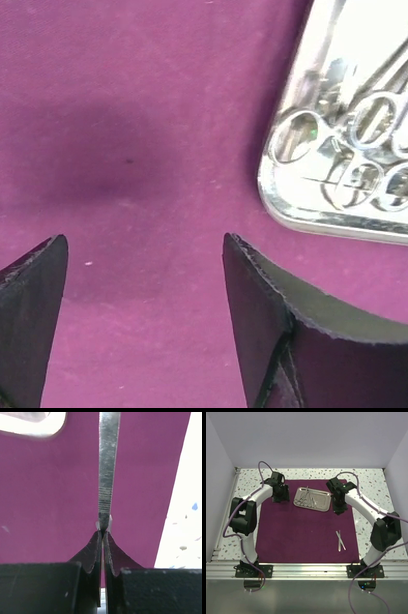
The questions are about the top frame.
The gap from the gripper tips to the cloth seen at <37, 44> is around 0.08 m.
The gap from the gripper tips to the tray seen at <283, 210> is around 0.08 m.
